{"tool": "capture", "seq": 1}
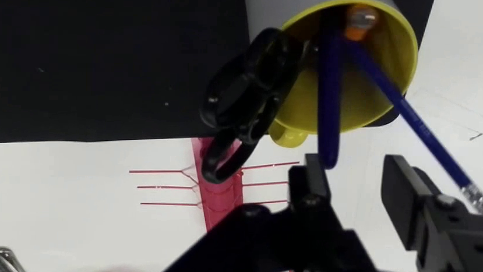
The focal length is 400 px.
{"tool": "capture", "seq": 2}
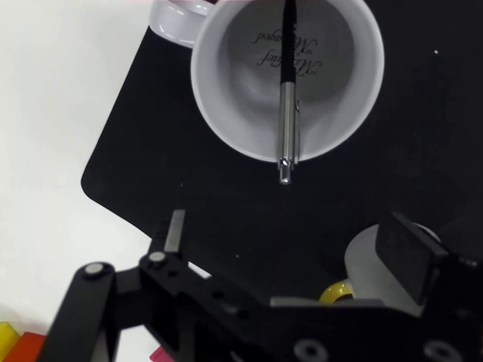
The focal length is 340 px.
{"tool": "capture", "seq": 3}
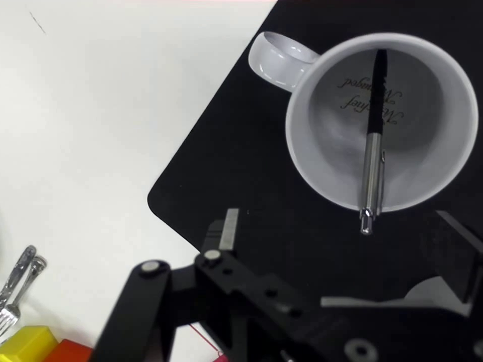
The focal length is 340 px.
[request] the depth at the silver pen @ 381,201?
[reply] 174 mm
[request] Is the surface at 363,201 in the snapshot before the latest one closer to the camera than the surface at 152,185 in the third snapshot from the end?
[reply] Yes
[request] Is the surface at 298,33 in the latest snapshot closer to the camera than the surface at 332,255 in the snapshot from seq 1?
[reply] No
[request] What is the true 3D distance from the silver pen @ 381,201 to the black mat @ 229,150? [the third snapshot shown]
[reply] 157 mm
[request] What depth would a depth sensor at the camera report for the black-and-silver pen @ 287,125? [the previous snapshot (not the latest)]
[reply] 175 mm
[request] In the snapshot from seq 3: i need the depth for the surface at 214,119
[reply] 295 mm
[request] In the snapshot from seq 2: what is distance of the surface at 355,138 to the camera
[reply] 274 mm
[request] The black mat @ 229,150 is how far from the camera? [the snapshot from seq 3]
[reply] 302 mm
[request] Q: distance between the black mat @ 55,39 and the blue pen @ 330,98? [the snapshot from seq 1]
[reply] 207 mm
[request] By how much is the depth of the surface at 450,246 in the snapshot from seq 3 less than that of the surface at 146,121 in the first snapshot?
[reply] 214 mm
